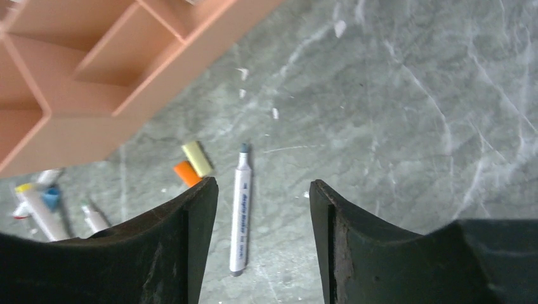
I want to know the distance between the gripper fingertips and the white pen at (243, 171).
roughly 8 centimeters
